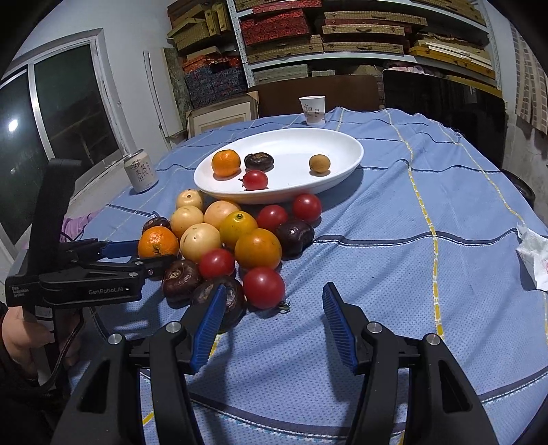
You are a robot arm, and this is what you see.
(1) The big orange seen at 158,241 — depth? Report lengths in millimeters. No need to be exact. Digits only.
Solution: 181
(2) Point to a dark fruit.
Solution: 233,301
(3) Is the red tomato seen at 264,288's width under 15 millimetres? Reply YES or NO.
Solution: NO
